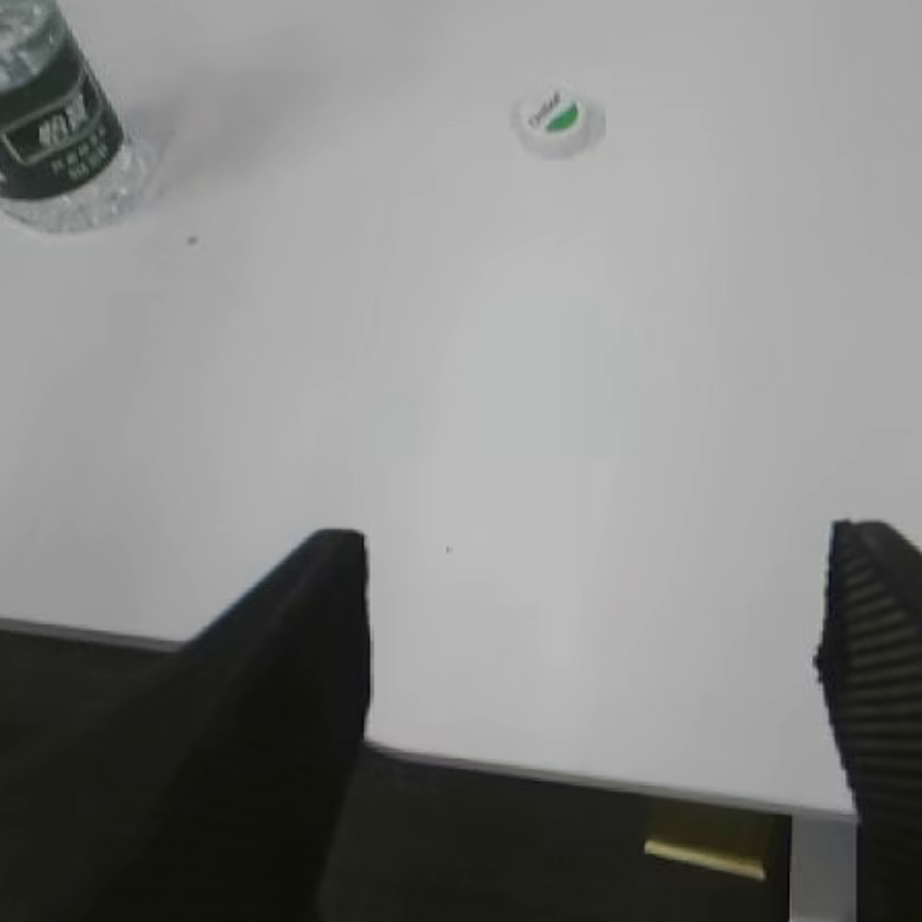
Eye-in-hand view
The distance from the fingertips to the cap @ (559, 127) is 31.3 centimetres.
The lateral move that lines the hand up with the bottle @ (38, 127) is 19.1 centimetres left.
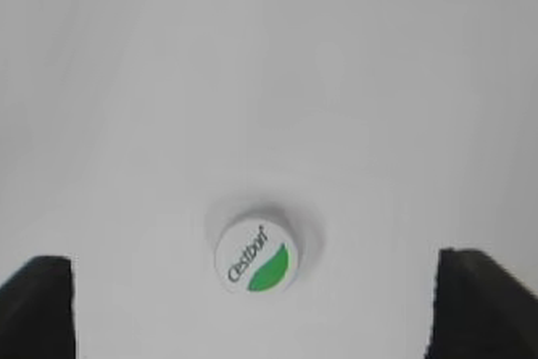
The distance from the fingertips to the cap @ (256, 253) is 18.3 centimetres.
